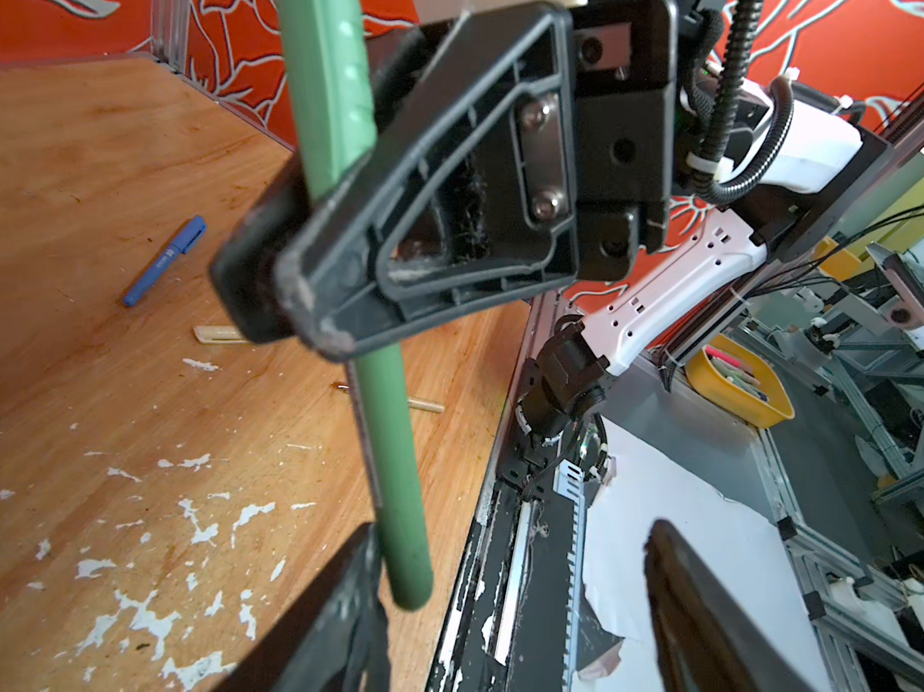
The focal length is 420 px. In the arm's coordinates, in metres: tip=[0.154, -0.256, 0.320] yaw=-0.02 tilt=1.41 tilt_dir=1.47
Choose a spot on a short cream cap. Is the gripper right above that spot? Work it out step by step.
Short cream cap: at (216, 333)
Spot straight below the gripper: below the picture
Error right in the picture ~ -0.171 m
Error up in the picture ~ 0.267 m
Picture right, in the arm's axes = (cos(yaw), sin(yaw)) = (cos(-0.02), sin(-0.02)) = (1.000, -0.020)
Picture up, in the arm's axes = (-sin(yaw), cos(yaw)) = (0.020, 1.000)
Move = error right * picture right + error up * picture up = -0.171 * (1.000, -0.020) + 0.267 * (0.020, 1.000) = (-0.166, 0.270) m
Goal = tip + move = (0.154, -0.256) + (-0.166, 0.270) = (-0.012, 0.014) m
Length of the move = sqrt((-0.166)**2 + 0.270**2) = 0.317 m
Lined up (within 0.02 m)? 0.317 >= 0.02, so no
